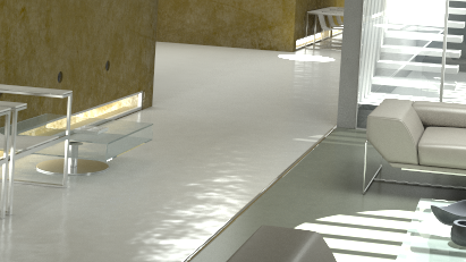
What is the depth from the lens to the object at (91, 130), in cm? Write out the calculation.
Opposite edges: (72, 131), (107, 128)
Physical span parallel to the image plane ≈ 25.9 cm
Span in the image = sqrt((107 - 72)^2 + (131 - 128)^2) = 35 px
Focal length ≈ 1010 px
Distance = focal length * physical span / span in the image = 1010 * 25.9 / 35 = 747.4 cm
